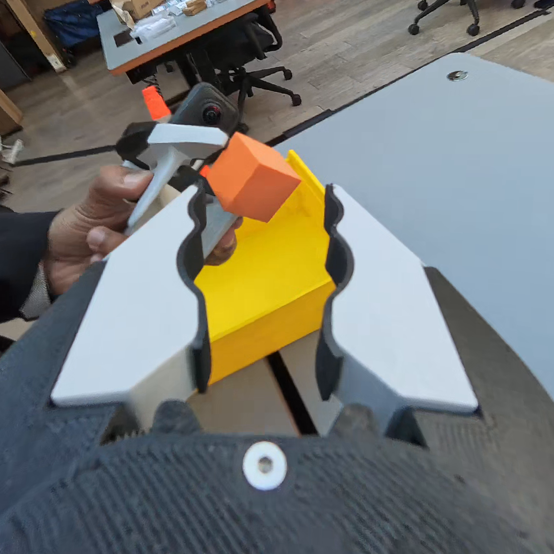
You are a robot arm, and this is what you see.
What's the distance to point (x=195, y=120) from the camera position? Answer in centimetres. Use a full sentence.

The camera sees point (x=195, y=120) at a depth of 27.8 centimetres.

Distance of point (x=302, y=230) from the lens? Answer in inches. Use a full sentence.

From where the picture was taken, point (x=302, y=230) is about 20.6 inches away.

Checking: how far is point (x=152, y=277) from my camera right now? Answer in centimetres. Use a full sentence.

Point (x=152, y=277) is at a depth of 8.7 centimetres.

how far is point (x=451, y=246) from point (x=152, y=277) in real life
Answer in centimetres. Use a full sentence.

The Euclidean distance from point (x=152, y=277) to point (x=451, y=246) measures 43.3 centimetres.

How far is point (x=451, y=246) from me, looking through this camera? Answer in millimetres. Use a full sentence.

The range from the camera to point (x=451, y=246) is 444 millimetres.

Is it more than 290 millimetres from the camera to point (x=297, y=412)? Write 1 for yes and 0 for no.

1

